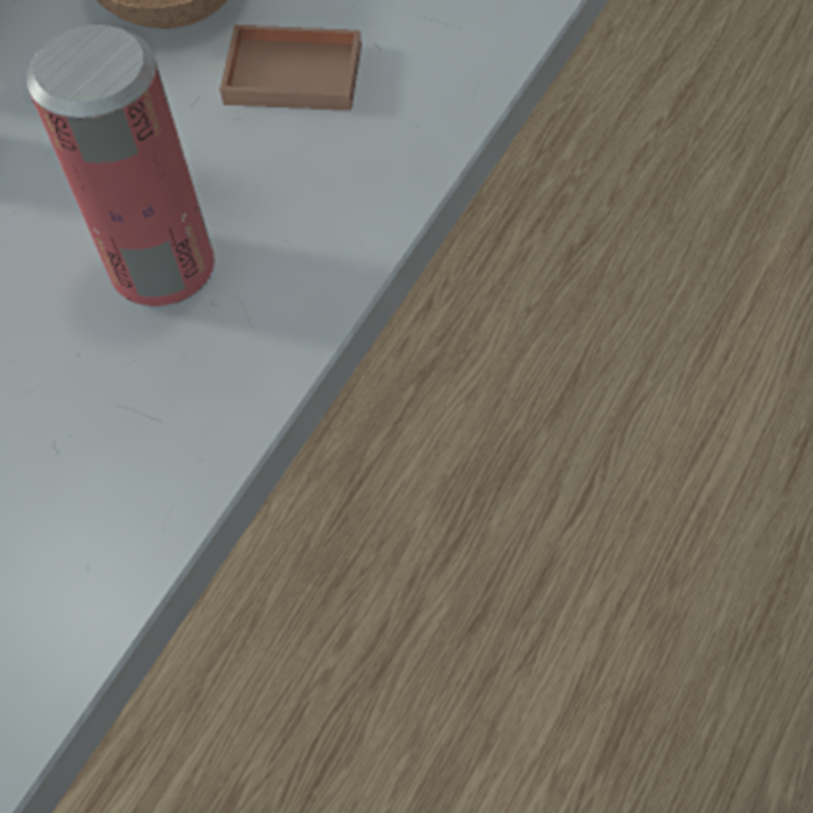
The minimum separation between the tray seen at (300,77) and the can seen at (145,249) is 9.1 cm.
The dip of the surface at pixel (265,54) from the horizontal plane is 0 deg.
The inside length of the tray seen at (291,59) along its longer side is 6.6 cm.
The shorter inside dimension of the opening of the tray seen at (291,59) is 4.6 cm.
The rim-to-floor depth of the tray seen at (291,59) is 0.8 cm.
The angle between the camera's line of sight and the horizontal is 57 deg.
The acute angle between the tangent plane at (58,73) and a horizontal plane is 0 deg.
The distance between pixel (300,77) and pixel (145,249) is 17.5 cm.
